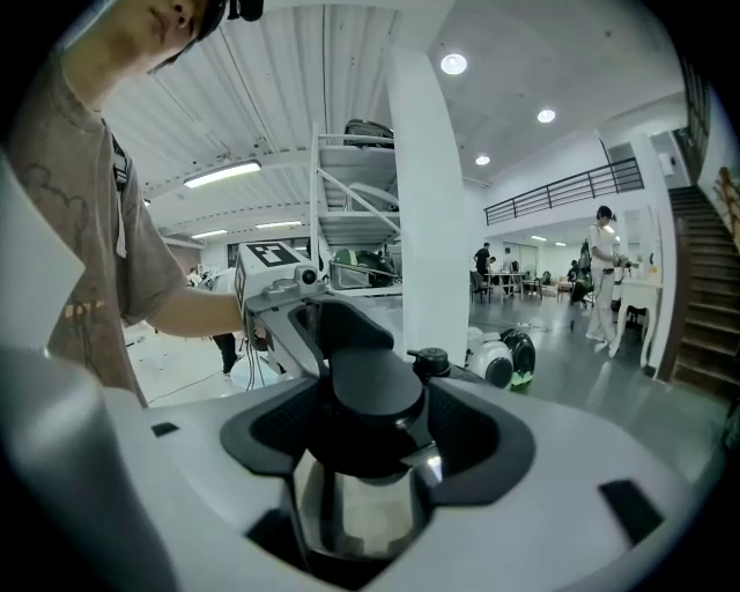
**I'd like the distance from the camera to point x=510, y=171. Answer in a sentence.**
The camera is separated from point x=510, y=171 by 458.7 centimeters.

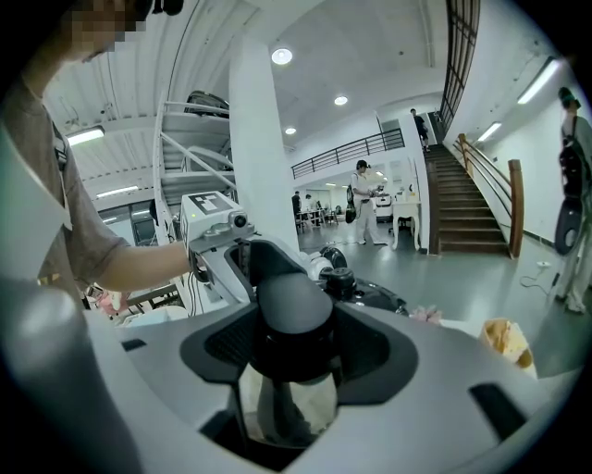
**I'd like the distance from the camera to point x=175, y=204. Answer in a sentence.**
The camera is separated from point x=175, y=204 by 122.2 centimeters.

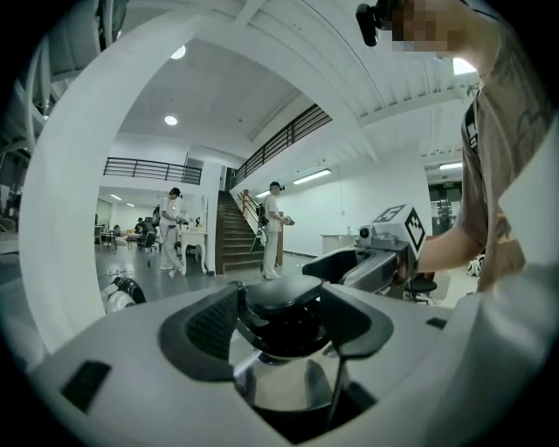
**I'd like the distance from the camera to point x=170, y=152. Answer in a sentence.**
The camera is separated from point x=170, y=152 by 459.5 centimeters.

